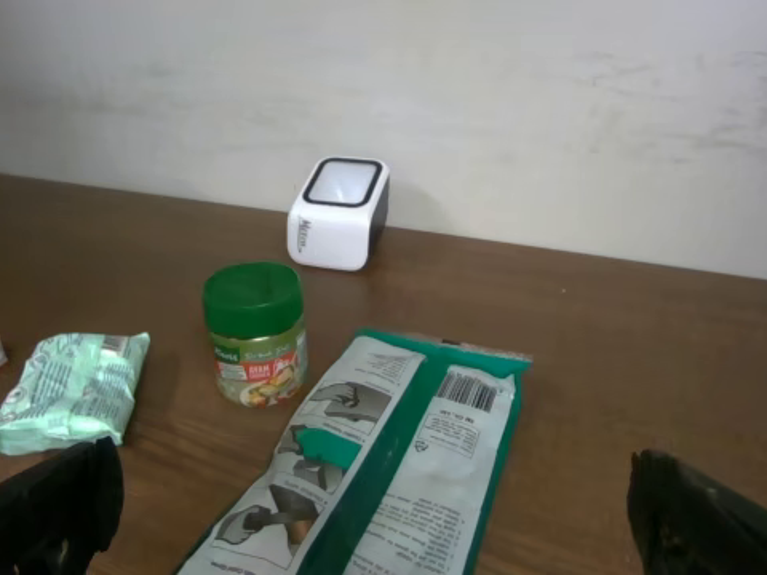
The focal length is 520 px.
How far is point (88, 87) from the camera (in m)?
0.731
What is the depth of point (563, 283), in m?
0.530
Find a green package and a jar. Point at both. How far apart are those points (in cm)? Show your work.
Green package: pixel (67, 406), depth ≈ 31.6 cm
Jar: pixel (251, 289), depth ≈ 34.0 cm
Gap in the image plane ≈ 13.0 cm
Depth gap = 34.0 - 31.6 = 2.4 cm
Total distance = √(gap in the image plane² + depth gap²) = √(13.0² + 2.4²) = 13.2 cm
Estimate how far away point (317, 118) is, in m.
0.633
